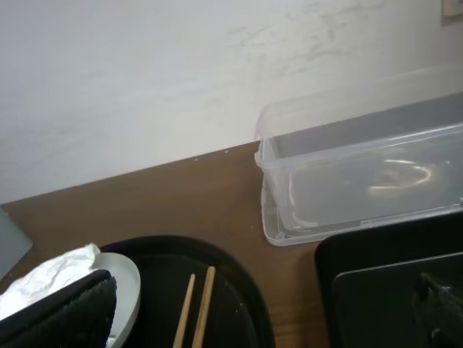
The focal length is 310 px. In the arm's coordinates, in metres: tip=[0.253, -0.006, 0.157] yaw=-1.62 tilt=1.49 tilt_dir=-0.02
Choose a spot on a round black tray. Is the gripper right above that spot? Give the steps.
Round black tray: at (169, 256)
Where the gripper would land: below the picture
Offset right in the picture ≈ -0.160 m
Offset up in the picture ≈ 0.212 m
Picture right, in the arm's axes = (cos(yaw), sin(yaw)) = (cos(-1.62), sin(-1.62)) = (-0.049, -0.999)
Picture up, in the arm's axes = (-sin(yaw), cos(yaw)) = (0.999, -0.049)
Move = offset right × picture right + offset up × picture up = -0.160 × (-0.049, -0.999) + 0.212 × (0.999, -0.049) = (0.220, 0.149) m
Target = tip + move = (0.253, -0.006) + (0.220, 0.149) = (0.473, 0.143) m
Distance to move = √(0.220² + 0.149²) = 0.266 m
Lined up (within 0.02 m)? 0.266 ≥ 0.02, so no
